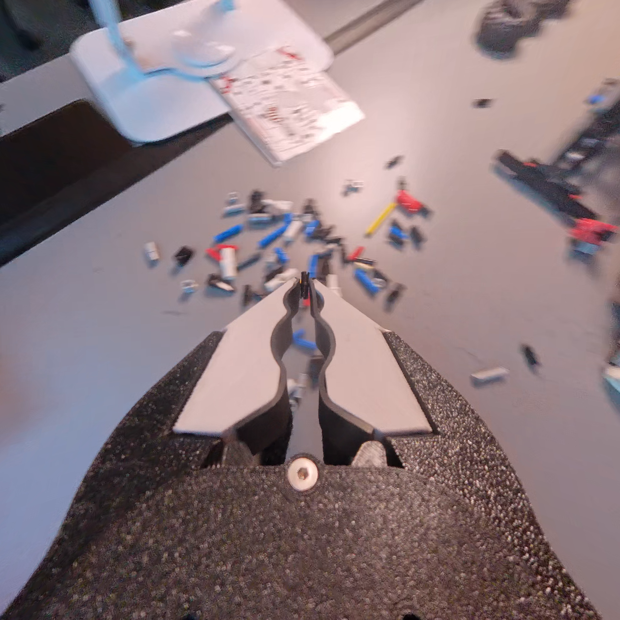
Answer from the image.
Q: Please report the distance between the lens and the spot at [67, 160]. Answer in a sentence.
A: The camera sees the spot at [67, 160] at a depth of 226 mm.
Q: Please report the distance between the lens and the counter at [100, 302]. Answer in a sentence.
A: The camera sees the counter at [100, 302] at a depth of 191 mm.
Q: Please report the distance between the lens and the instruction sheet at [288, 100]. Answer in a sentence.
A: The camera sees the instruction sheet at [288, 100] at a depth of 256 mm.
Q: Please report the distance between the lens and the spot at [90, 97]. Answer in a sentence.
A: The camera sees the spot at [90, 97] at a depth of 249 mm.
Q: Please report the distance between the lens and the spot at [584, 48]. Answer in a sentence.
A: The camera sees the spot at [584, 48] at a depth of 309 mm.
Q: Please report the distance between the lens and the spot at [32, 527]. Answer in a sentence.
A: The camera sees the spot at [32, 527] at a depth of 149 mm.
